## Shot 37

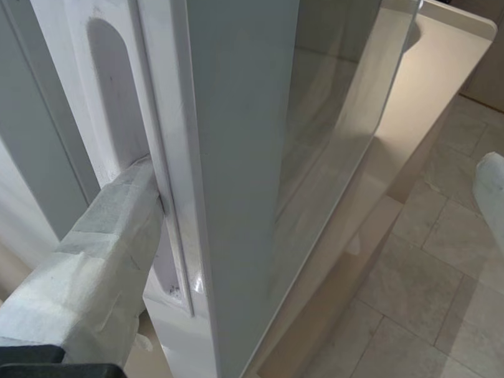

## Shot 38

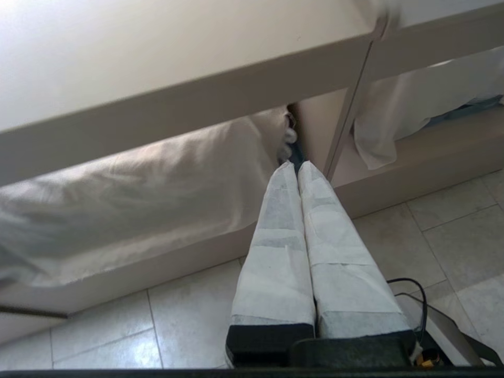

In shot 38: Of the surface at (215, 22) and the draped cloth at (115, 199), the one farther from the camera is the draped cloth at (115, 199).
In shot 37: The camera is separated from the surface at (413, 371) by 47 inches.
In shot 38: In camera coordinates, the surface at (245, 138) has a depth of 28 inches.
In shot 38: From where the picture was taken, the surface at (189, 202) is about 31 inches away.
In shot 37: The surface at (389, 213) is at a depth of 42 inches.
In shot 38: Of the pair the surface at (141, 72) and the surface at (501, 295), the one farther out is the surface at (501, 295).
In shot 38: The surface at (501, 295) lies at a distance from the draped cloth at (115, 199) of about 49 inches.
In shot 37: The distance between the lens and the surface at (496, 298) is 53 inches.
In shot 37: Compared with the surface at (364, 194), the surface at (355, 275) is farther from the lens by 19 inches.
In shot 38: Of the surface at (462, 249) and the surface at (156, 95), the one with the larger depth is the surface at (462, 249).
